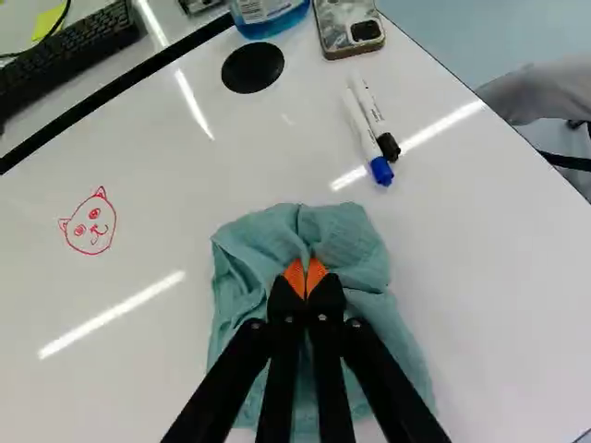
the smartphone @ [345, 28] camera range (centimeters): 28.3
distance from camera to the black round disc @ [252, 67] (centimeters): 30.1
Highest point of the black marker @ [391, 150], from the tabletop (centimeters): 1.7
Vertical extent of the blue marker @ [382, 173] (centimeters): 1.6
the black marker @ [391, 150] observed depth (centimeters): 22.6
